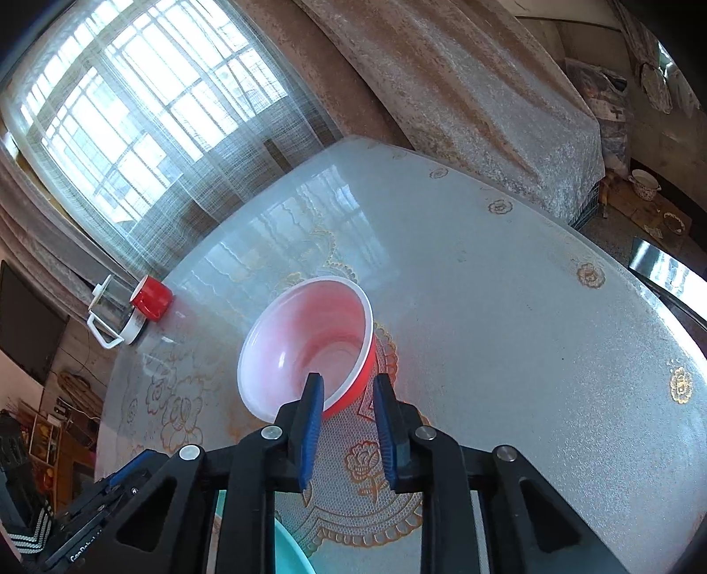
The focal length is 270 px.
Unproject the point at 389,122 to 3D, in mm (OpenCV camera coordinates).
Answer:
(129, -585, 701)

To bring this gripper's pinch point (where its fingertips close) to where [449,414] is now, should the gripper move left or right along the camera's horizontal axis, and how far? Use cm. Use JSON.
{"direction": "right", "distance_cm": 6.5}

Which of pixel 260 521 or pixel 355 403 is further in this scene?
pixel 355 403

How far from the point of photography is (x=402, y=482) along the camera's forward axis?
0.209ft

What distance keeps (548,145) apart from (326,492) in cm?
107.6

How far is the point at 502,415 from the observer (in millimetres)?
141

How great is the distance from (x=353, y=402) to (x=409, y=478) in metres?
0.137

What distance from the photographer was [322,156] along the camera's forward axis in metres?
0.602

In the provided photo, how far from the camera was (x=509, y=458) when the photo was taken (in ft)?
0.196

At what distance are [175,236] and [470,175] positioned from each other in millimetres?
1025

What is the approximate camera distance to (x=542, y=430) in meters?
0.121

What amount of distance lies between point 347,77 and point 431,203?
0.637 metres

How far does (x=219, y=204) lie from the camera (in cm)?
87.5

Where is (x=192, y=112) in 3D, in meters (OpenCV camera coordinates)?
(-0.546, -0.690, 0.650)

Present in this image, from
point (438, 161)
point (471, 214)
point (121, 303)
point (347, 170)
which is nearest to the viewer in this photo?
point (471, 214)

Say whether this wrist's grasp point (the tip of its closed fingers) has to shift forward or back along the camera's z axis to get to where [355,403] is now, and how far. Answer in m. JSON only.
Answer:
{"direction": "forward", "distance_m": 0.068}

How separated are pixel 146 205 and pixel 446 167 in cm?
109.2

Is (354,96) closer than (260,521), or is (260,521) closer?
(260,521)

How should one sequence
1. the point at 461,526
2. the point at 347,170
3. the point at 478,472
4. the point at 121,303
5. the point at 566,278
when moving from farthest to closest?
1. the point at 121,303
2. the point at 347,170
3. the point at 566,278
4. the point at 478,472
5. the point at 461,526

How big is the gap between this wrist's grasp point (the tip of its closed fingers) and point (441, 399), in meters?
0.077

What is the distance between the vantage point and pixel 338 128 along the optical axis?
2.383 ft

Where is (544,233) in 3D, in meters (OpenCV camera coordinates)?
(0.180, -0.068, 0.195)

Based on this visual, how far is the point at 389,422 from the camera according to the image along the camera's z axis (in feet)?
0.268

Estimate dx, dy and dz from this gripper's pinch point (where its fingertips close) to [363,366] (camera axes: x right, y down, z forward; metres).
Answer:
(0.007, -0.004, 0.022)

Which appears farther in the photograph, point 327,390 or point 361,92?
point 361,92

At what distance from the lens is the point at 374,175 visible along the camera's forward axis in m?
0.400

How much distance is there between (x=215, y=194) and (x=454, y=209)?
88.7cm
